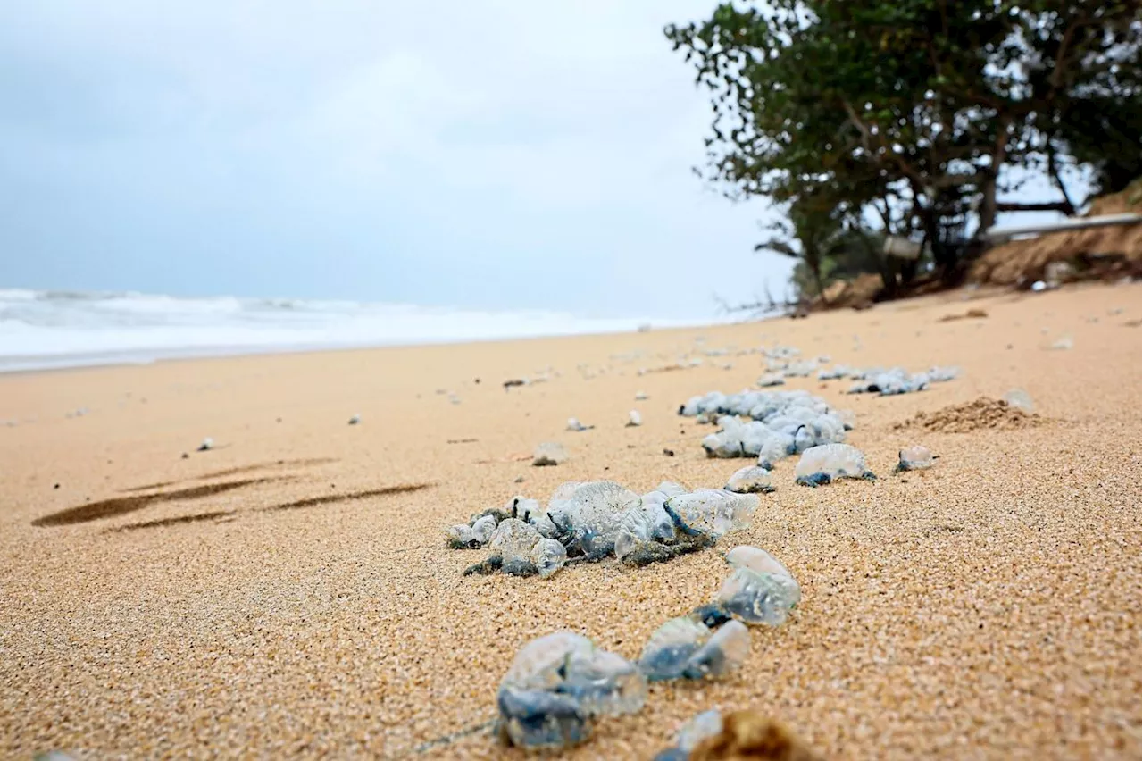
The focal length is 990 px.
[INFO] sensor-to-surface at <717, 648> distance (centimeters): 60
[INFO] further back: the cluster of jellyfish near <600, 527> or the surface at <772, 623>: cluster of jellyfish near <600, 527>
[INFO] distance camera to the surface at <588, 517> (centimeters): 81
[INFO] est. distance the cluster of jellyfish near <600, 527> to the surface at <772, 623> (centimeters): 20
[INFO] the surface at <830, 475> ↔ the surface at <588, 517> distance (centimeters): 27
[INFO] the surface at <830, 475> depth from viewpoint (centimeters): 94
